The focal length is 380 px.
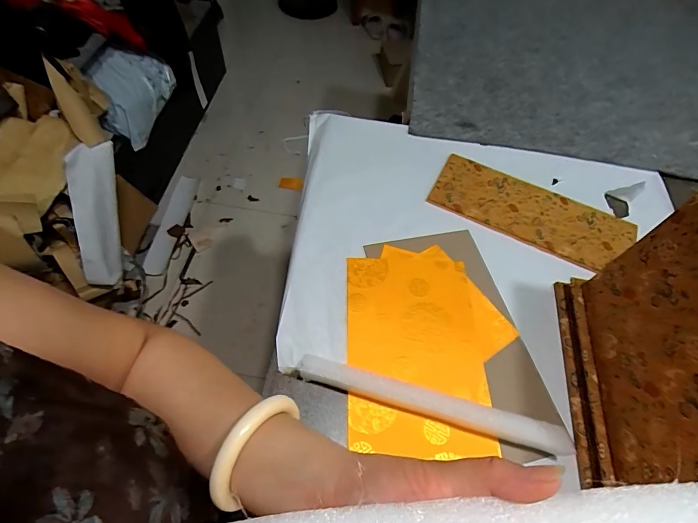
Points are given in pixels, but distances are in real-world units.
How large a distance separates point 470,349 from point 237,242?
103.5 cm

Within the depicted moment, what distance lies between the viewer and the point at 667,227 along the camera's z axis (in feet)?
1.115

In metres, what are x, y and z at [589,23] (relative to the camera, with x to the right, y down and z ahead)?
(0.505, -0.499, 0.802)

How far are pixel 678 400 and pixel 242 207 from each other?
4.376 ft

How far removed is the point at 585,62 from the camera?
0.743 metres

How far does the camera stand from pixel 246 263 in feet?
4.137

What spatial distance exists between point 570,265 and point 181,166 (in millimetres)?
1372

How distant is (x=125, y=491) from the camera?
20.3 centimetres

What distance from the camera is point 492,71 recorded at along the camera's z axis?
2.259ft

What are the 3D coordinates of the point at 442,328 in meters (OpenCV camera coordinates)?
(0.110, 0.078, 0.447)

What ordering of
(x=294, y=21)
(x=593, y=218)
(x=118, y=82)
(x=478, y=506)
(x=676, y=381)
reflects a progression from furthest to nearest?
(x=294, y=21), (x=118, y=82), (x=593, y=218), (x=676, y=381), (x=478, y=506)

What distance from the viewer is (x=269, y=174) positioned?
148.2cm

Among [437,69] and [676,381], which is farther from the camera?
[437,69]

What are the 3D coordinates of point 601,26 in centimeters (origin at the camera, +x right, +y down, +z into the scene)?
(52.9, -49.3, 80.1)

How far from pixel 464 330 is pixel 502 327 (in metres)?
0.047

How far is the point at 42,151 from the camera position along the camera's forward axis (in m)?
0.814

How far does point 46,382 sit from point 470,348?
37.9 cm

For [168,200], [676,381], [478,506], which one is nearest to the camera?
[478,506]

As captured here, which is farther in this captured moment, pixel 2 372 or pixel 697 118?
pixel 697 118

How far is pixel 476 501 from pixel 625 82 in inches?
32.24

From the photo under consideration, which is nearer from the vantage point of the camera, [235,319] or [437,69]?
[437,69]

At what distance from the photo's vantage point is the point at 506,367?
1.412ft

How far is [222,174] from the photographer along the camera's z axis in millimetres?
1493
